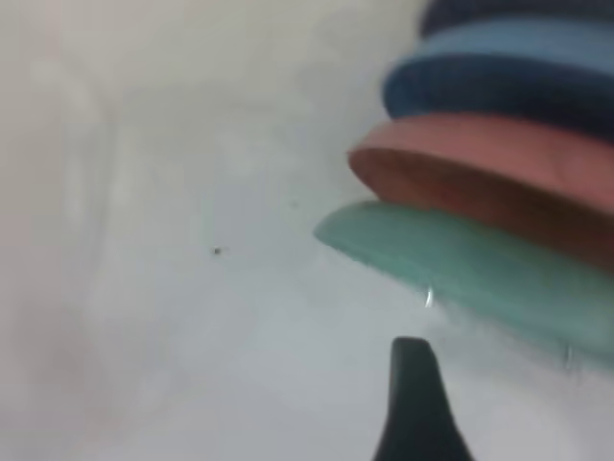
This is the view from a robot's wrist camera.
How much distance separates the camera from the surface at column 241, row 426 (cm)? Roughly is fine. 39 centimeters
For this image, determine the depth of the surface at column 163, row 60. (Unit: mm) 414 millimeters
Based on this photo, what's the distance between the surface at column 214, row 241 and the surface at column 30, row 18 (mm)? 226 millimeters
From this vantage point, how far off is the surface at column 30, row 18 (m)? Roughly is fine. 0.44 meters
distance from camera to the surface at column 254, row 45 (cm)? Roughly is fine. 40 centimeters
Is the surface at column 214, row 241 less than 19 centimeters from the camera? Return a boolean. false
